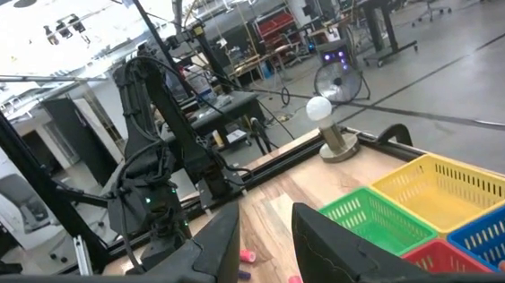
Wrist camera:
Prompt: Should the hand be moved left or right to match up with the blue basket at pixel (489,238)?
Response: right

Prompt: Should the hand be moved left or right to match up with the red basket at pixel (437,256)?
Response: right

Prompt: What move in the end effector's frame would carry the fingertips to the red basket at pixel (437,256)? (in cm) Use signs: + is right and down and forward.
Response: [20.8, 15.2, 16.5]

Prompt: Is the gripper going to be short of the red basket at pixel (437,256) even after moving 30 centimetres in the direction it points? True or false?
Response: False.

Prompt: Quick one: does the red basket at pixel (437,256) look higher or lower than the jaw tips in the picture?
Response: Lower.

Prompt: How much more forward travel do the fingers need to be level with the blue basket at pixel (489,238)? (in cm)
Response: 17.3

